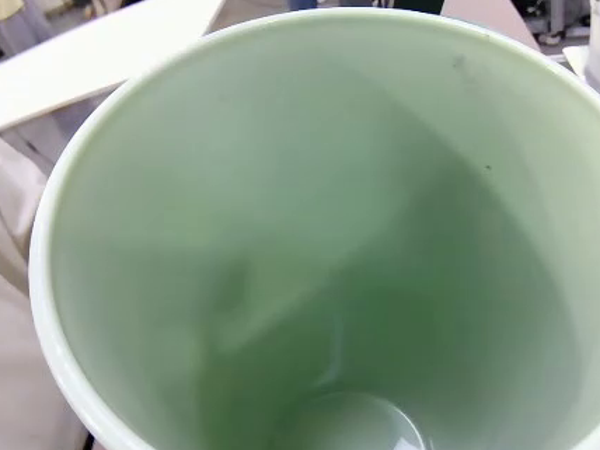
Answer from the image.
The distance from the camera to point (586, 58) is 2.9 feet.
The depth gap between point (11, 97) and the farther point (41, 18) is 4.5 feet.
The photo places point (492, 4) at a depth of 2.9 feet.
